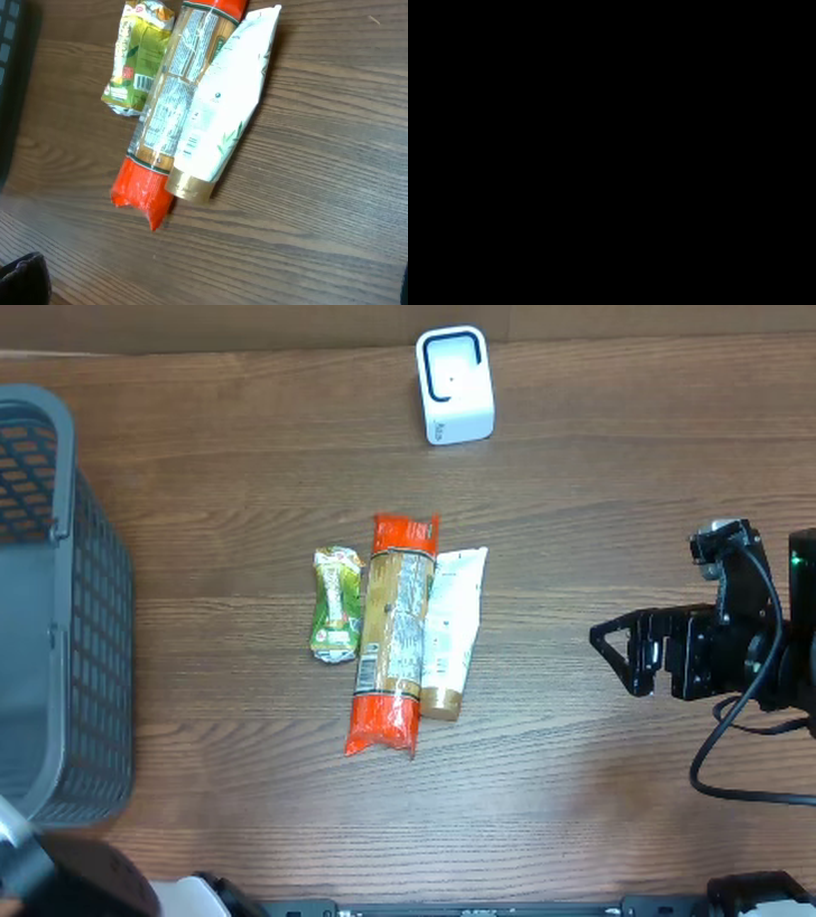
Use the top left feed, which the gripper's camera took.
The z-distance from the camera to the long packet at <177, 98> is 39.1 centimetres.
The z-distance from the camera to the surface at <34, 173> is 56.5 centimetres.
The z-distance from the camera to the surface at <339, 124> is 33.6 centimetres.
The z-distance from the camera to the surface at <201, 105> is 37.4 centimetres.
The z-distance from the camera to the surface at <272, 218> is 35.7 centimetres.
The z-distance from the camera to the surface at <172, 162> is 39.0 centimetres.
